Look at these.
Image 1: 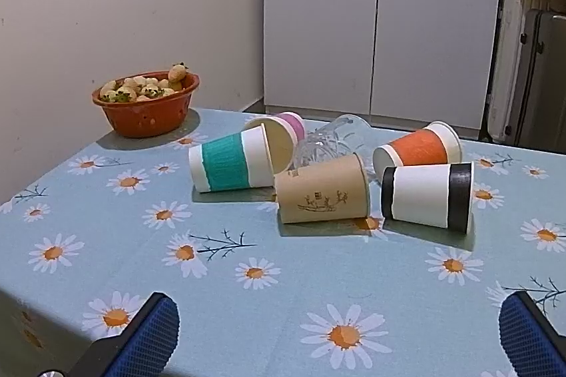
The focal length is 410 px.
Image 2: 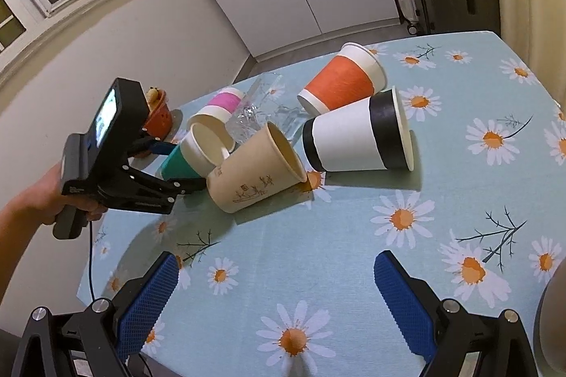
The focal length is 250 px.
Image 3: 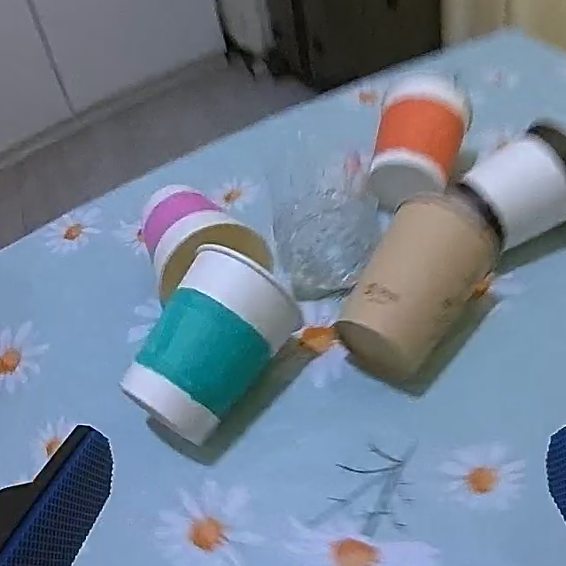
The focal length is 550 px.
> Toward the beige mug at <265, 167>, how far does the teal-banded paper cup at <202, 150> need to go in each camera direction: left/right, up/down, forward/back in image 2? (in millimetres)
right 78, then down 26, then back 65
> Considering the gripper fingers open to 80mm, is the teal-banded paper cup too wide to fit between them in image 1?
no
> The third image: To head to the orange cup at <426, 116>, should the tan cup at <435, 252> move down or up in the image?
up
